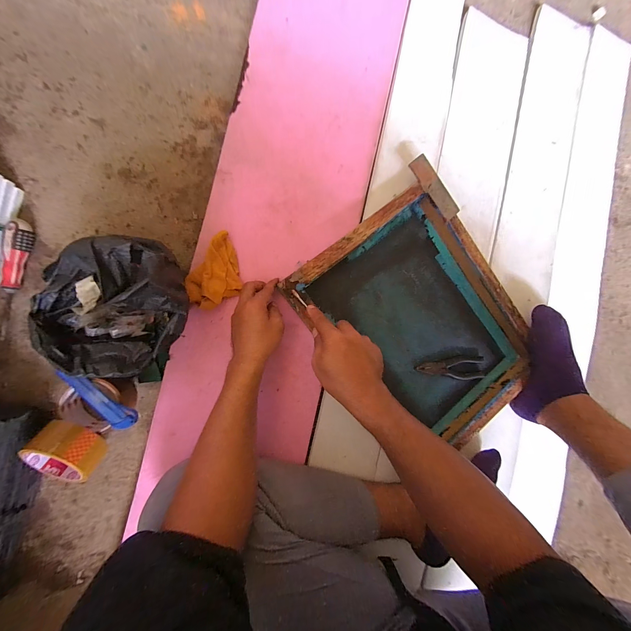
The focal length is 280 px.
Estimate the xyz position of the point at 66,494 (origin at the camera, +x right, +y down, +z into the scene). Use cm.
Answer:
(-39.4, 28.3, 44.3)

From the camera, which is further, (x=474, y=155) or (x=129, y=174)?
(x=474, y=155)

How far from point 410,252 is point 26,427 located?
2.241ft

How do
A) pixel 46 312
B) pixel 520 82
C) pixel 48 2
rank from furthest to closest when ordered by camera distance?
pixel 520 82 → pixel 48 2 → pixel 46 312

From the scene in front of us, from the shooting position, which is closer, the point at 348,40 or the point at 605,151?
the point at 348,40

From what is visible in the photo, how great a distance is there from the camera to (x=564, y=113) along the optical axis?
599 mm

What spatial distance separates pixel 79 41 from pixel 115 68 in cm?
6.1

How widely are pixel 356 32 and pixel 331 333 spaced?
0.57 metres

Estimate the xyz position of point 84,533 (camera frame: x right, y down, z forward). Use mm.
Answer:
(-369, 349, 447)

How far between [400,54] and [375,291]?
0.46m

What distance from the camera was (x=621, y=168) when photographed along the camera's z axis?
0.64 metres

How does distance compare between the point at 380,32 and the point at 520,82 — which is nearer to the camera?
the point at 380,32

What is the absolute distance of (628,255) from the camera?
2.079 ft

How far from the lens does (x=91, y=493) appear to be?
0.45m

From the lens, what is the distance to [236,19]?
49.8cm

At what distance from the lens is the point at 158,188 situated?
0.48m

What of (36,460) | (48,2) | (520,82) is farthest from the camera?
(520,82)

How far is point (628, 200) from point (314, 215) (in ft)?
2.41

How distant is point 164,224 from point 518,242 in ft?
2.28

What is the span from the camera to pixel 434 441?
0.33m

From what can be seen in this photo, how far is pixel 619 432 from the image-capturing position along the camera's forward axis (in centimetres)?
41.4

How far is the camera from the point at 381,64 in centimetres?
53.1

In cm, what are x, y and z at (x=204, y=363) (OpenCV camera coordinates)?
(-19.0, 8.3, 47.8)
